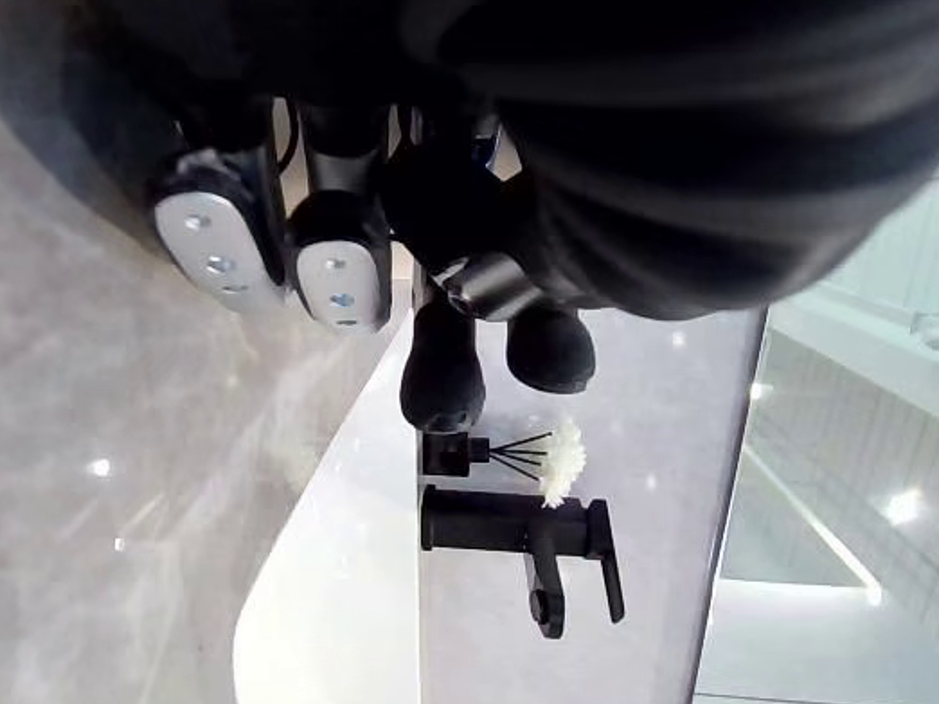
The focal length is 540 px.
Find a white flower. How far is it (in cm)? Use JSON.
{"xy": [553, 456], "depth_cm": 51.8}
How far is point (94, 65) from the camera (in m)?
0.075
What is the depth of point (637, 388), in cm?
49.9
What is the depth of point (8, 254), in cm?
6.1
